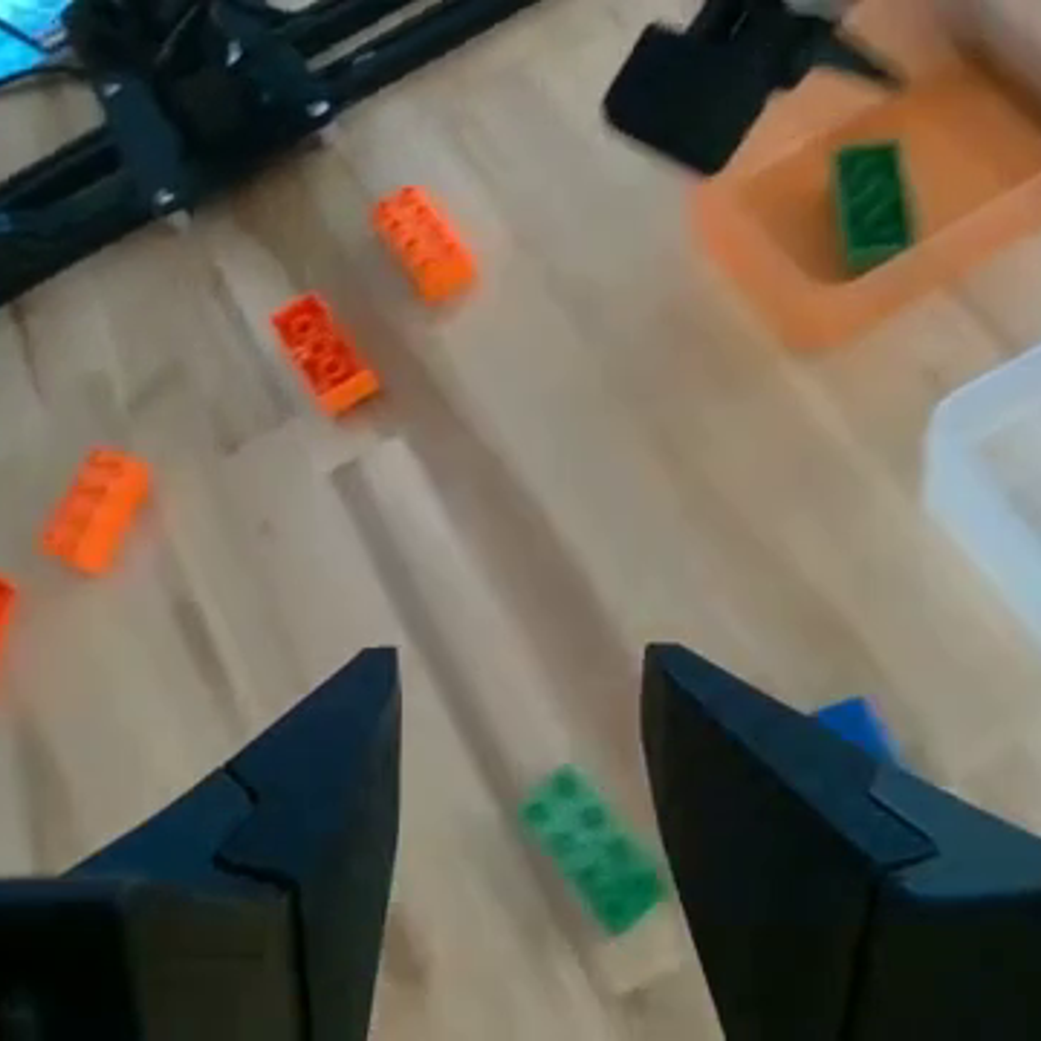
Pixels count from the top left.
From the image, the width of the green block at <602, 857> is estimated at 1.2 inches.
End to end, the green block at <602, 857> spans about 2.6 inches.
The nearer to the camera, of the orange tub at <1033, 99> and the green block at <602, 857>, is the green block.
